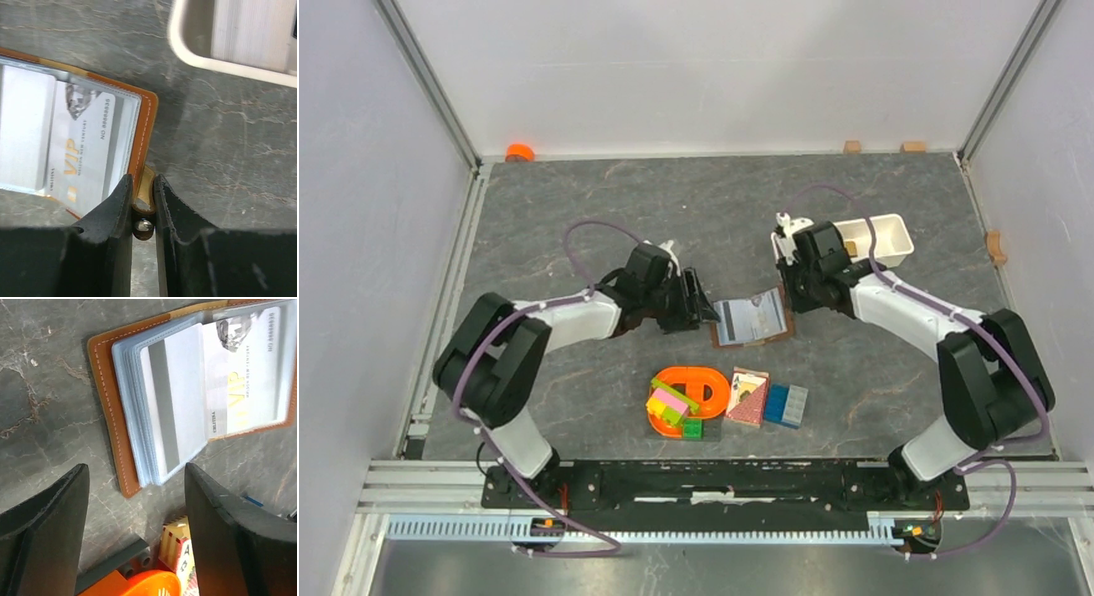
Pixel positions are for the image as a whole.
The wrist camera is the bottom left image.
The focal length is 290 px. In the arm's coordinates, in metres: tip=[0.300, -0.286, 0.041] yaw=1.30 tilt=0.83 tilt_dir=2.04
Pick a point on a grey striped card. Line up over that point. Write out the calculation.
Grey striped card: at (173, 399)
Where the gripper would land: (102, 451)
Error right in the picture ≈ 0.041 m
Error up in the picture ≈ 0.027 m
Picture right, in the arm's axes = (cos(yaw), sin(yaw)) = (cos(1.30), sin(1.30)) = (0.267, 0.964)
Picture up, in the arm's axes = (-sin(yaw), cos(yaw)) = (-0.964, 0.267)
Move = error right × picture right + error up × picture up = 0.041 × (0.267, 0.964) + 0.027 × (-0.964, 0.267) = (-0.015, 0.047) m
Goal = tip + move = (0.300, -0.286) + (-0.015, 0.047) = (0.285, -0.239) m
Distance to move = √((-0.015)² + 0.047²) = 0.049 m
Lined up already (within 0.02 m)? 0.049 ≥ 0.02, so no
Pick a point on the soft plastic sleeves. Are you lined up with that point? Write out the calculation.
Soft plastic sleeves: at (135, 406)
Where the gripper would land: (102, 451)
Error right in the picture ≈ 0.015 m
Error up in the picture ≈ 0.027 m
Picture right, in the arm's axes = (cos(yaw), sin(yaw)) = (cos(1.30), sin(1.30)) = (0.267, 0.964)
Picture up, in the arm's axes = (-sin(yaw), cos(yaw)) = (-0.964, 0.267)
Move = error right × picture right + error up × picture up = 0.015 × (0.267, 0.964) + 0.027 × (-0.964, 0.267) = (-0.022, 0.022) m
Goal = tip + move = (0.300, -0.286) + (-0.022, 0.022) = (0.278, -0.264) m
Distance to move = √((-0.022)² + 0.022²) = 0.031 m
Lined up (within 0.02 m)? 0.031 ≥ 0.02, so no
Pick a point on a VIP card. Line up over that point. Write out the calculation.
VIP card: at (247, 373)
Where the gripper would land: (102, 451)
Error right in the picture ≈ 0.101 m
Error up in the picture ≈ 0.039 m
Picture right, in the arm's axes = (cos(yaw), sin(yaw)) = (cos(1.30), sin(1.30)) = (0.267, 0.964)
Picture up, in the arm's axes = (-sin(yaw), cos(yaw)) = (-0.964, 0.267)
Move = error right × picture right + error up × picture up = 0.101 × (0.267, 0.964) + 0.039 × (-0.964, 0.267) = (-0.011, 0.108) m
Goal = tip + move = (0.300, -0.286) + (-0.011, 0.108) = (0.289, -0.178) m
Distance to move = √((-0.011)² + 0.108²) = 0.109 m
Lined up already (within 0.02 m)? 0.109 ≥ 0.02, so no
